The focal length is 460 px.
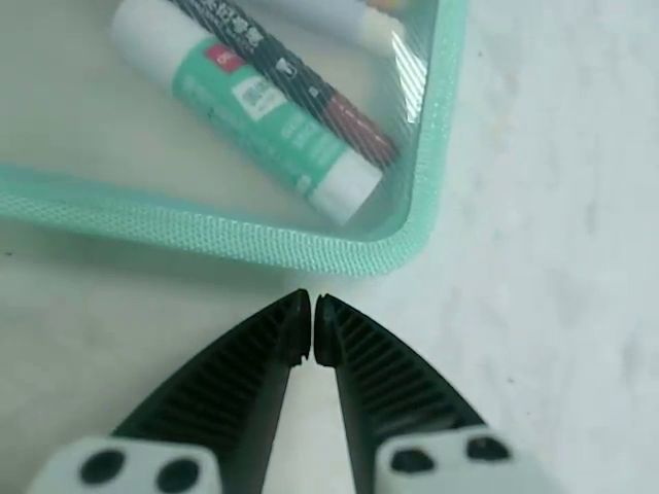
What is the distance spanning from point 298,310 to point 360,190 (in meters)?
0.052

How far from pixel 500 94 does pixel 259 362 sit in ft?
0.475

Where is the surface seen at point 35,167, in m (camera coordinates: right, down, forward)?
(-0.102, -0.027, 0.155)

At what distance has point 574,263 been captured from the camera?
0.621ft

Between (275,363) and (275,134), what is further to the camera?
(275,134)

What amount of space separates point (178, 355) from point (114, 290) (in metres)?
0.031

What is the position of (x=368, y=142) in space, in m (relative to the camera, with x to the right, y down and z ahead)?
(0.010, -0.038, 0.169)

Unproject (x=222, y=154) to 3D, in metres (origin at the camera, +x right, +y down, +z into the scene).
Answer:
(-0.042, -0.033, 0.167)

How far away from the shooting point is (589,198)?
191 mm

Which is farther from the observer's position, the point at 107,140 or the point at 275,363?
the point at 107,140

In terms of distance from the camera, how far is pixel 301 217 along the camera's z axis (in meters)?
0.170

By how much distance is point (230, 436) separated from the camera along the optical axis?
8.6cm

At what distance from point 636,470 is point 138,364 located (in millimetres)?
200

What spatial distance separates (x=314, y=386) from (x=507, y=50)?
0.150m

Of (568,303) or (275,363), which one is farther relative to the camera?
(568,303)

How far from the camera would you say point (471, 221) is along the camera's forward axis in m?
0.183

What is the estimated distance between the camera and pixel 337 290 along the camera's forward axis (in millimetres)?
172

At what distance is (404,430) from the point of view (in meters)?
0.086

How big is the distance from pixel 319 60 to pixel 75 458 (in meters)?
0.151

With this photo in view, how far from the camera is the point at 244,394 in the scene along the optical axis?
9.7 cm

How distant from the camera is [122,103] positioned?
159 millimetres
